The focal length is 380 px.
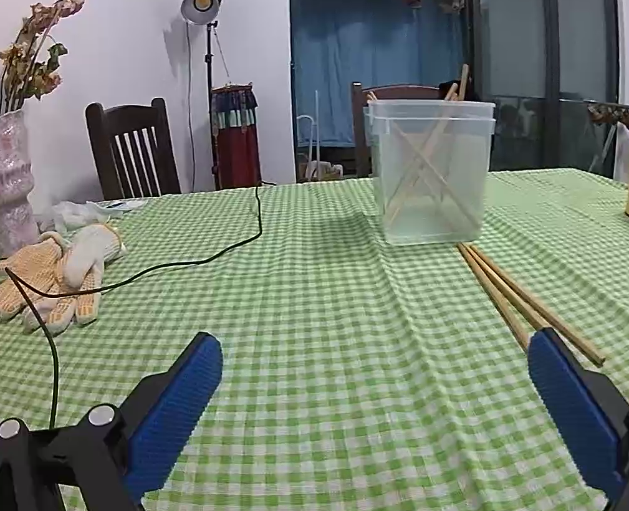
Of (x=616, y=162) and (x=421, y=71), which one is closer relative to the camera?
(x=616, y=162)

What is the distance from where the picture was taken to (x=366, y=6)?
2.678 meters

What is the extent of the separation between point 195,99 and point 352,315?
1.708 meters

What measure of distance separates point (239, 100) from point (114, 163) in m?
1.005

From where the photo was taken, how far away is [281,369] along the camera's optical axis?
269 mm

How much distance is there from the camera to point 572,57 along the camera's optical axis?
6.223 ft

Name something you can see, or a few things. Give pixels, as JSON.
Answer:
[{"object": "clear plastic container", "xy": [430, 172]}, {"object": "black cable", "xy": [159, 266]}]

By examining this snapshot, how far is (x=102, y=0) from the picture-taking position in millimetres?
881

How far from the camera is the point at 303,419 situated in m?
0.222

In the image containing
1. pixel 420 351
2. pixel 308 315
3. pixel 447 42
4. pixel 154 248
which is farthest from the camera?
pixel 447 42

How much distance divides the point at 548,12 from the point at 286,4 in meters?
1.677

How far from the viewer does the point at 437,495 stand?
15.9 centimetres

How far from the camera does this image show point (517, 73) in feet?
6.540

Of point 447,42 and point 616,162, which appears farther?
point 447,42

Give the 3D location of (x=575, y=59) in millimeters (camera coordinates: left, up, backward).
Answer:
(-1737, 1329, -1903)

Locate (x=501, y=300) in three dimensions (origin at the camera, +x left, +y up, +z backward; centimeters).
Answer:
(-16.7, -4.3, -31.6)

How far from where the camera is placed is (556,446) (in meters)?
0.167

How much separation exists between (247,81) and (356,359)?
1.817m
